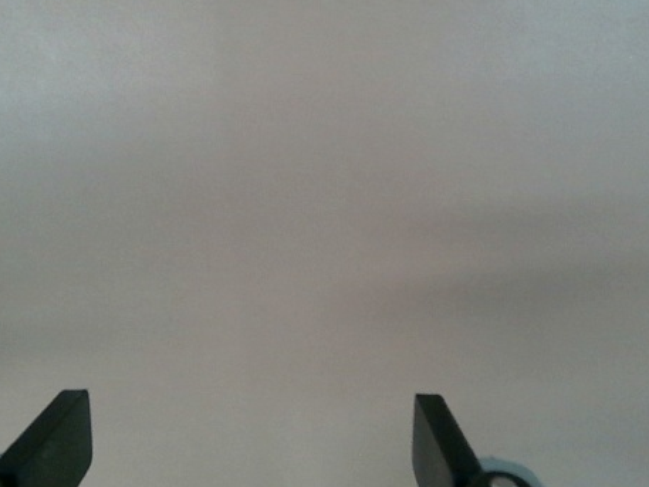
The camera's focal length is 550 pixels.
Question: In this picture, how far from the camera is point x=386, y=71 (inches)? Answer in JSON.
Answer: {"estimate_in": 22.0}

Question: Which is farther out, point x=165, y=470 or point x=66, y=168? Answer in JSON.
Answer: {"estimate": "point x=165, y=470"}

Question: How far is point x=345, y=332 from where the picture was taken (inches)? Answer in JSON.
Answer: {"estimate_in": 24.5}

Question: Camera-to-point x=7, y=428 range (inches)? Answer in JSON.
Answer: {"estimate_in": 24.6}

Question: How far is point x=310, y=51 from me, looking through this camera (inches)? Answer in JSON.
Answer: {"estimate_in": 21.7}

